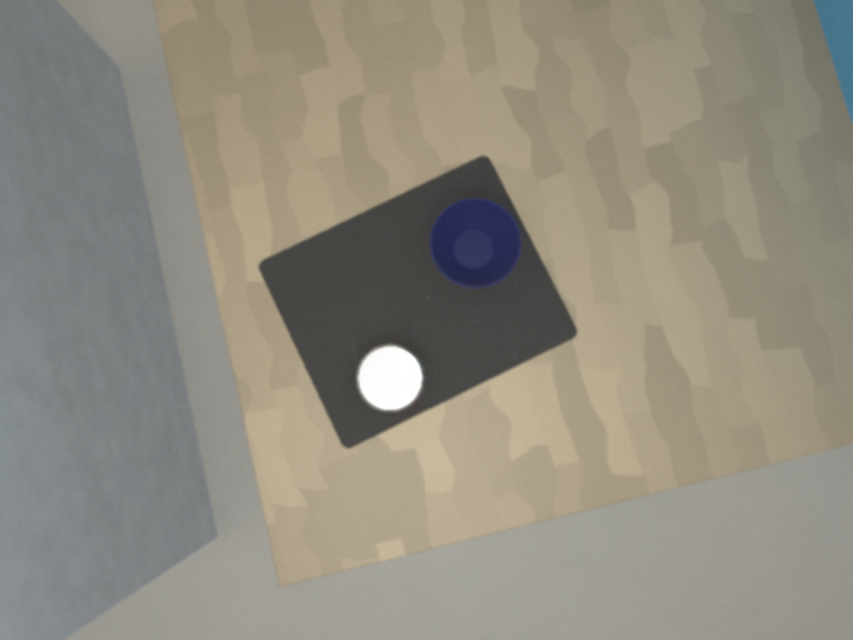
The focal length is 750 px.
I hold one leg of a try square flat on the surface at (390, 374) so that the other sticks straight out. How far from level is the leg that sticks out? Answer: 90°
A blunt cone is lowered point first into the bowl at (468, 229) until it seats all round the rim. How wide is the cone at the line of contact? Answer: 11.2 centimetres
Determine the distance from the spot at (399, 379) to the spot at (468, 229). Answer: 22.1 centimetres
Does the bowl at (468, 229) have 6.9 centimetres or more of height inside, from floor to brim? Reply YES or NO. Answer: NO
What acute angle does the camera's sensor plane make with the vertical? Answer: 84°
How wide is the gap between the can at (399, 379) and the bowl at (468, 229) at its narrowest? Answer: 10.2 centimetres
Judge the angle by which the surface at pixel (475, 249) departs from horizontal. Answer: 0°
